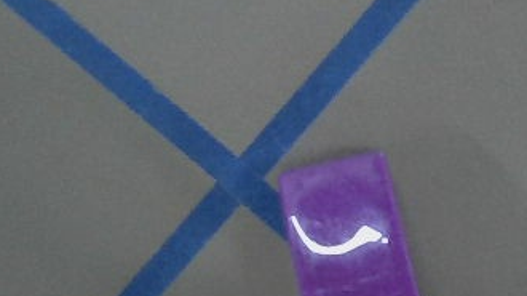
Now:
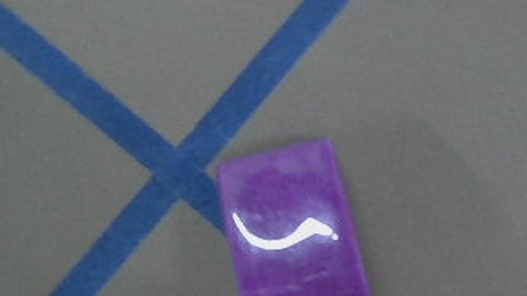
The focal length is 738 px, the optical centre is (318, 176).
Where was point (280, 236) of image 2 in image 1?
[338, 242]
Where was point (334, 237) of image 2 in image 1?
[386, 242]
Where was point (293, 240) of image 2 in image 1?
[350, 246]
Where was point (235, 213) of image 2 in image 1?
[296, 220]
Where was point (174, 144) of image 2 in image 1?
[237, 155]
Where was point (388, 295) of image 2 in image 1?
[433, 294]
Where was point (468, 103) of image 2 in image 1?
[509, 117]
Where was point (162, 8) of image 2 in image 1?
[226, 29]
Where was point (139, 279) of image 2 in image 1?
[204, 277]
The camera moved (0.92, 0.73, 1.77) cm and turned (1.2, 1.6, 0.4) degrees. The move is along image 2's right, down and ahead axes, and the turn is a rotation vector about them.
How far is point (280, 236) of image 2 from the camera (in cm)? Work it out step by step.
Same point in image 1: (338, 242)
Lens distortion: small
Without the rotation = (338, 242) rotated by (-1.2, -1.6, -0.4) degrees = (318, 258)
Shift in x = 318 - 280 = 38 px
Pixels from centre = 318 - 318 = 0 px
Depth = (focal length * move right - pixels from centre * move ahead) / shift = (738 * 0.92 - 0 * 1.77) / 38 = (678.96 - 0) / 38 = 678.96 / 38 = 17.9 cm
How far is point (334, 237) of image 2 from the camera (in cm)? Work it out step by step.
Same point in image 1: (386, 242)
Lens distortion: small
Without the rotation = (386, 242) rotated by (-1.2, -1.6, -0.4) degrees = (366, 257)
Shift in x = 366 - 334 = 32 px
Pixels from centre = 366 - 318 = 48 px
Depth = (focal length * move right - pixels from centre * move ahead) / shift = (738 * 0.92 - 48 * 1.77) / 32 = (678.96 - 84.96) / 32 = 594 / 32 = 18.6 cm
